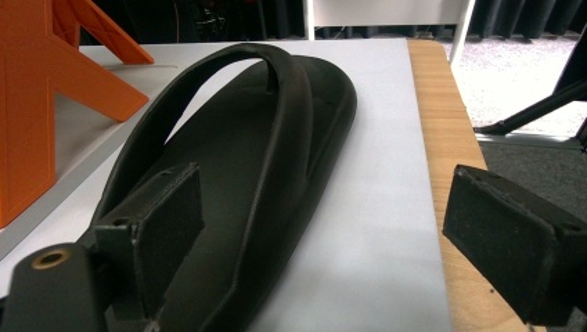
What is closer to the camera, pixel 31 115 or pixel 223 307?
pixel 223 307

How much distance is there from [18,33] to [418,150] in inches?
9.87

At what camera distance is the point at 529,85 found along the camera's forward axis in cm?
143.2

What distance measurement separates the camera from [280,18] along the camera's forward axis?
5.621 ft

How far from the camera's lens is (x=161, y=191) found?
7.5cm

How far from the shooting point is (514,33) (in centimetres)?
179.8

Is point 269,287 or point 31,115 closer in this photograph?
point 269,287

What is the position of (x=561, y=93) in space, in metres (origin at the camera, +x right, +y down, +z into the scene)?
(0.876, -0.236, 0.976)

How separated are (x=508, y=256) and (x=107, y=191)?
0.575 feet

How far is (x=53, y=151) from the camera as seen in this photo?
18.9 cm

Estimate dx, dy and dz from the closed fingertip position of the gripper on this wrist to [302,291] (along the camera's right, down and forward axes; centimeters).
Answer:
(-0.4, 5.1, 2.6)

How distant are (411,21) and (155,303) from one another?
1.579 metres

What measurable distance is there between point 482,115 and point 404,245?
1381 mm

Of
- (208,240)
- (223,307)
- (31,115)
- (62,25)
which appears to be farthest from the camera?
(62,25)

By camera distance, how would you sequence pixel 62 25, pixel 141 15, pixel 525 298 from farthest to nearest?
1. pixel 141 15
2. pixel 62 25
3. pixel 525 298

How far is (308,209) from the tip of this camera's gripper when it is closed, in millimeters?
40

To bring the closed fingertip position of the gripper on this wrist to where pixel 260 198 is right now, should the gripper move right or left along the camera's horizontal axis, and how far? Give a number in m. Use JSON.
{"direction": "left", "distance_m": 0.023}

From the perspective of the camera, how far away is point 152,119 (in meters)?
0.173

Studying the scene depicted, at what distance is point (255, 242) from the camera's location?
4.87 inches

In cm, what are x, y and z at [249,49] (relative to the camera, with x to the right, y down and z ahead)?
(-2.9, -7.9, 20.2)

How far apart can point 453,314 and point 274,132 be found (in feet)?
0.392

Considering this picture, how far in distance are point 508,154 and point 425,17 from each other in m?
0.704

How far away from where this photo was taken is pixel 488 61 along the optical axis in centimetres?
164.9

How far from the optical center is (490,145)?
43.91 inches

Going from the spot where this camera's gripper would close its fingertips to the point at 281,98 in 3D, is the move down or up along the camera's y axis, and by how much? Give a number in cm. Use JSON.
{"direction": "up", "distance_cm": 4.2}

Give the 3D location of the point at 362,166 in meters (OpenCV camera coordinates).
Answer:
(0.046, 0.001, 0.199)

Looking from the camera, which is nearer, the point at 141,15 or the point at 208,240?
the point at 208,240
